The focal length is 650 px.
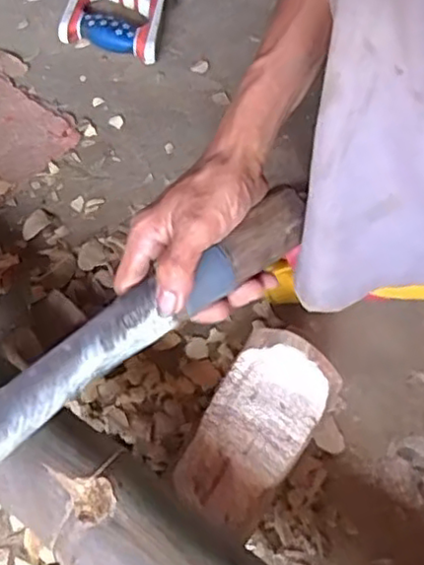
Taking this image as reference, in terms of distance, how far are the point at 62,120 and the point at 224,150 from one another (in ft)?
0.954

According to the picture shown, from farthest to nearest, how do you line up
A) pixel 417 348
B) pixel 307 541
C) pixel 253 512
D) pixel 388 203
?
pixel 417 348
pixel 307 541
pixel 253 512
pixel 388 203

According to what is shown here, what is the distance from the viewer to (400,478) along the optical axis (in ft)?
1.743

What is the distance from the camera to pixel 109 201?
1.970ft

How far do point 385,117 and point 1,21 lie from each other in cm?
54.7

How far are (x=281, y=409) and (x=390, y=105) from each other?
0.269m

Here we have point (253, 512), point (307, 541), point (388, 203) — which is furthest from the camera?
point (307, 541)

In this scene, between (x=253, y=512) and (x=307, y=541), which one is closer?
(x=253, y=512)

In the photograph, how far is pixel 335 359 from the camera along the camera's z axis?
0.555 metres

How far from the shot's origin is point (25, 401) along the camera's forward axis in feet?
1.269

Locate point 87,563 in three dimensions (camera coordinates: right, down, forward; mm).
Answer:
(-72, 151, 395)

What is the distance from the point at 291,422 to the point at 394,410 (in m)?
0.101

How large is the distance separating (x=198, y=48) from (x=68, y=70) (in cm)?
14.4

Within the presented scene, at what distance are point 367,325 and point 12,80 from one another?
421 millimetres

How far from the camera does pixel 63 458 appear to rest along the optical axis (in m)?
0.403

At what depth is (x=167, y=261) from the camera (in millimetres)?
384

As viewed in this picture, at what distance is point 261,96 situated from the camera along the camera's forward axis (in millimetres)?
397

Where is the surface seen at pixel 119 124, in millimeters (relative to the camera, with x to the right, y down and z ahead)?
(-92, -159, 635)

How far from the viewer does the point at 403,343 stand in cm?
56.5

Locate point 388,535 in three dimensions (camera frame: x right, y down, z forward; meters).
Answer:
(0.117, 0.167, 0.515)

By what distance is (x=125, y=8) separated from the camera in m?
0.683

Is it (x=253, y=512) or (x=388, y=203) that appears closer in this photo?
(x=388, y=203)
